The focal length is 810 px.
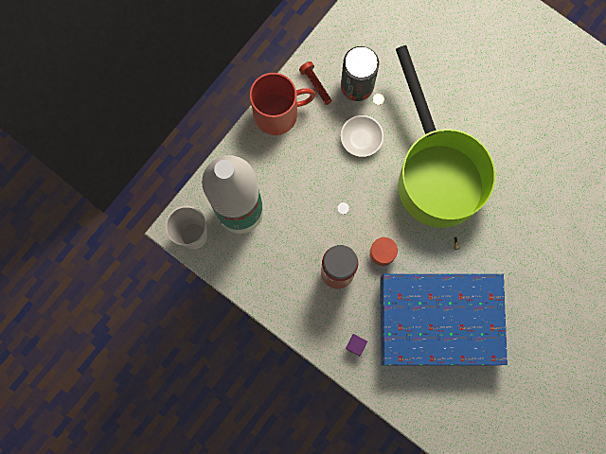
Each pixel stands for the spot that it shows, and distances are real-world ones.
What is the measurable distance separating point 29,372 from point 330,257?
3.670ft

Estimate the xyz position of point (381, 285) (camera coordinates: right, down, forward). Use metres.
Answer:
(0.145, 0.108, 1.500)

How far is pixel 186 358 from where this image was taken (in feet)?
7.015

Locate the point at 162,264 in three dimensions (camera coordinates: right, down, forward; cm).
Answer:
(-37.8, 10.1, 218.5)

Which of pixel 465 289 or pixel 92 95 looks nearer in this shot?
pixel 465 289

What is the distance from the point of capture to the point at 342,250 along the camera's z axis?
1.384 meters

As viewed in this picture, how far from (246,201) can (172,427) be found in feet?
3.276

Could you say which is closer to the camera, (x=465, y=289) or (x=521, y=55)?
(x=465, y=289)

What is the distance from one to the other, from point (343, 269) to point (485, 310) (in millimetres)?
278

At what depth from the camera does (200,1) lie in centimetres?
185.0

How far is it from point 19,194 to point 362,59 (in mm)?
1175

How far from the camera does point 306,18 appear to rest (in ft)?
7.598

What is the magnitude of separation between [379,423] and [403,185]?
867mm

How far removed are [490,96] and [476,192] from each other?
0.201m

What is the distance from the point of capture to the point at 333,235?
5.045ft

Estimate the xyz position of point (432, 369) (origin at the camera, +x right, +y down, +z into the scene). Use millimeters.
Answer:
(239, 264, 1490)

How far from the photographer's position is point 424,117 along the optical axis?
58.16 inches

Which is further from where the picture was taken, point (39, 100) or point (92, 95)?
point (92, 95)

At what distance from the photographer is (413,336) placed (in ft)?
4.709

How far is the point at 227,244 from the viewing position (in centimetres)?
153.6

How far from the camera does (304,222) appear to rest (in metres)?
1.543
